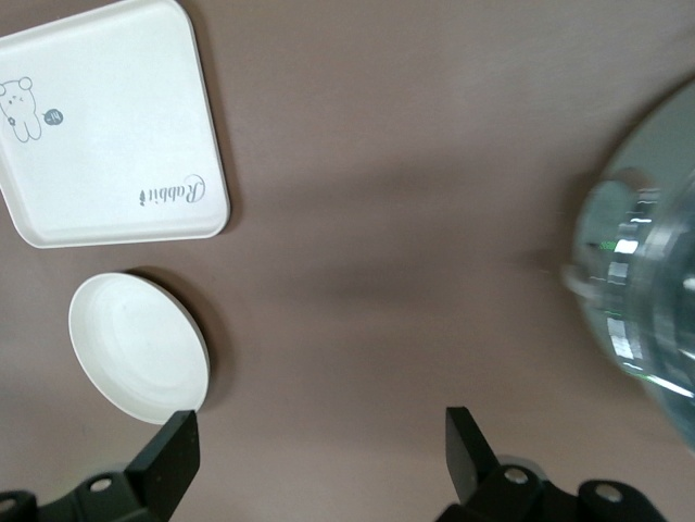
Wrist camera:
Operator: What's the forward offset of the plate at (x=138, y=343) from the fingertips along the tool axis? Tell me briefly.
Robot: 34.5 centimeters in the pointing direction.
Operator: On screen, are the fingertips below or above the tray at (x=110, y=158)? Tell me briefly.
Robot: In the camera image, the fingertips are below the tray at (x=110, y=158).
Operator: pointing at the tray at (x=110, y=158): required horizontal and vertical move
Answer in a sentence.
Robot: Shift 24.0 centimeters to the left and 13.7 centimeters up.
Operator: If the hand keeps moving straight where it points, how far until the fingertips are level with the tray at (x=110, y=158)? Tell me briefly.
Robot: 29.7 centimeters along the approach axis.
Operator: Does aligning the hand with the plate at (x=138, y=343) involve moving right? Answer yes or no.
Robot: no
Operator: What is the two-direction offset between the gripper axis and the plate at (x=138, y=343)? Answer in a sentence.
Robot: The in-plane displacement from the gripper axis to the plate at (x=138, y=343) amounts to 24.6 centimeters to the left and 7.9 centimeters down.
